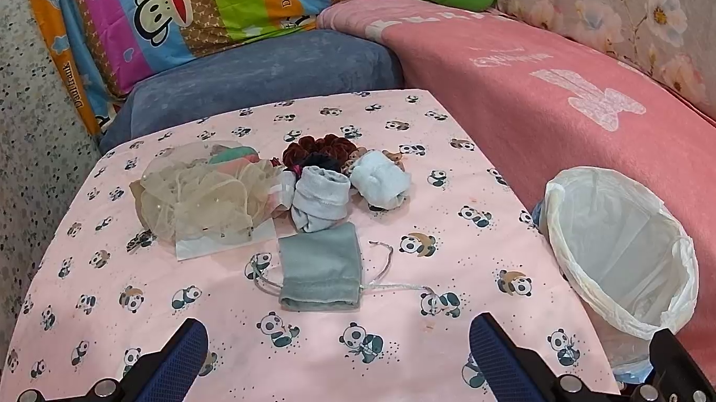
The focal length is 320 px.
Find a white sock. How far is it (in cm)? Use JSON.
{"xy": [380, 184], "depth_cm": 31.0}
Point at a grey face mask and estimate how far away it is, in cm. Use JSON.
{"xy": [322, 268], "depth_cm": 28.3}
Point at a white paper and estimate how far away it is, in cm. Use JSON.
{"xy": [225, 245], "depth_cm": 33.1}
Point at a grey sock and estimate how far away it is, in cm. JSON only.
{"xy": [320, 200], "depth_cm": 30.3}
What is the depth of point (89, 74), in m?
0.688
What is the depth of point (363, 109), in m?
0.512
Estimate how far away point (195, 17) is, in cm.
78.6
